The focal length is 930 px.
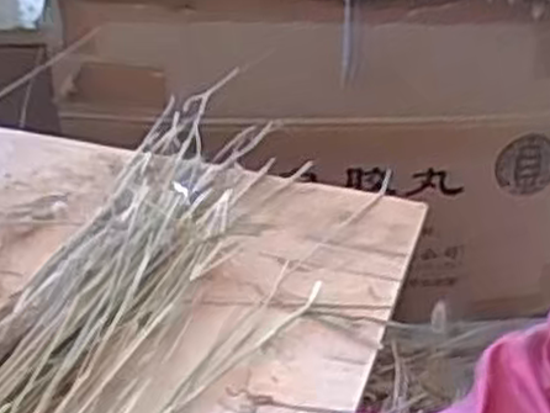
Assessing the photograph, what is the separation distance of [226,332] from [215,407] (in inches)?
2.63

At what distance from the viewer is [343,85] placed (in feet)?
3.997

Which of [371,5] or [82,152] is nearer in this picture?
[82,152]

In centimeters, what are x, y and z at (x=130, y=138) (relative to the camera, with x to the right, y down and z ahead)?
(-19.2, -9.0, 129.0)

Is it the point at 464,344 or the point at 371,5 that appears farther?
the point at 464,344

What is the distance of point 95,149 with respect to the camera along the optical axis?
0.829 meters

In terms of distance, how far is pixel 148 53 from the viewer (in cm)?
119.7

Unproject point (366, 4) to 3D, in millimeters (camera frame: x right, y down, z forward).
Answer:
(115, -250, 1159)

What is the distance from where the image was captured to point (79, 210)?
2.444 feet

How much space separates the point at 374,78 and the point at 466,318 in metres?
0.424

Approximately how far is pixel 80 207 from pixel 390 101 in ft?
1.902

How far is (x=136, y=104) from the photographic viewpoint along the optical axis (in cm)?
125.3

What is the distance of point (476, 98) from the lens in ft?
4.007

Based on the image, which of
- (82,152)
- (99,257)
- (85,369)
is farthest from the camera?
(82,152)

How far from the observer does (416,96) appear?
1223 millimetres

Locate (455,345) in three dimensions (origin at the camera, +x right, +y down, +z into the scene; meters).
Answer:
(0.267, 0.207, 1.356)

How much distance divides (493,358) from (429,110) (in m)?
0.901

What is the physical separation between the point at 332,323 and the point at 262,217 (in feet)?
0.479

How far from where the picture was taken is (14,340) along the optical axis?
0.581m

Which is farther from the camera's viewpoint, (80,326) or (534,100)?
(534,100)

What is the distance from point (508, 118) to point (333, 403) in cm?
75.6

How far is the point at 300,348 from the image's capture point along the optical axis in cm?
62.7

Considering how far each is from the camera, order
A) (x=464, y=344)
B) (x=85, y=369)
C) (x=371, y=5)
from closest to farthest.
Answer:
(x=85, y=369) < (x=371, y=5) < (x=464, y=344)
